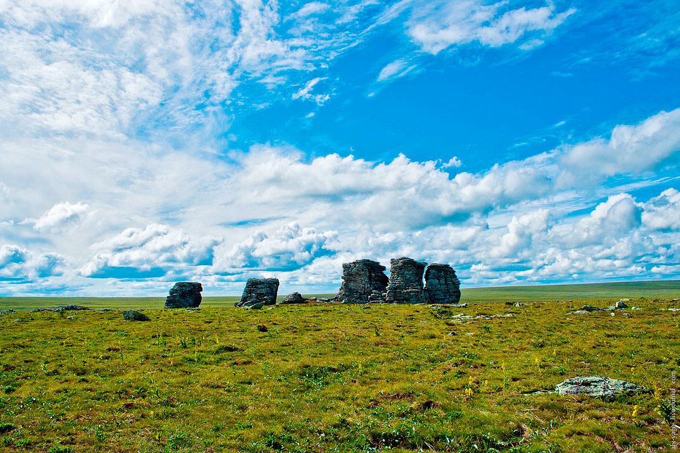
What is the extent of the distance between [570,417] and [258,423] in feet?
51.3

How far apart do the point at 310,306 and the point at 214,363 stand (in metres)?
43.5

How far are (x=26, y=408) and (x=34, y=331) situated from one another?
29706mm

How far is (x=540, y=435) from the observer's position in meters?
14.5

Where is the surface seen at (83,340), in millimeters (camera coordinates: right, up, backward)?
(-27742, -12399, -35688)

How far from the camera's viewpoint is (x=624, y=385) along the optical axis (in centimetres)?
1828

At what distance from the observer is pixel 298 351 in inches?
1264

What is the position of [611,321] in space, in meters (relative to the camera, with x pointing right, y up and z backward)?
(33.24, -11.66, -40.38)

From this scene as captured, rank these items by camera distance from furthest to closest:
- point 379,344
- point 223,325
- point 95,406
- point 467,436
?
1. point 223,325
2. point 379,344
3. point 95,406
4. point 467,436

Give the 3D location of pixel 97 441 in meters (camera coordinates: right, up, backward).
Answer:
(-11.19, -9.90, -15.19)

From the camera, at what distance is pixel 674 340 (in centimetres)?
2889

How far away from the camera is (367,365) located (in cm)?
2798

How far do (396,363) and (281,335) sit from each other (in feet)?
53.5

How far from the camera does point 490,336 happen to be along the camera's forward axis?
3634 cm

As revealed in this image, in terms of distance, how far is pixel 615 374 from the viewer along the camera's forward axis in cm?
2141

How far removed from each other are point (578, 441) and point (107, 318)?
211ft

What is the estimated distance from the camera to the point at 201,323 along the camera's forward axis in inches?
1902

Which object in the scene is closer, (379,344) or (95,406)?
(95,406)

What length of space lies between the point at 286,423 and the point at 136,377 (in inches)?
530

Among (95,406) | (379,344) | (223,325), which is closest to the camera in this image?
(95,406)

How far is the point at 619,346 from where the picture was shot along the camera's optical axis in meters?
28.2

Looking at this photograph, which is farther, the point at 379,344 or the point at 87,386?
the point at 379,344

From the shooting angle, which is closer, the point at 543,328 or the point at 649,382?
the point at 649,382
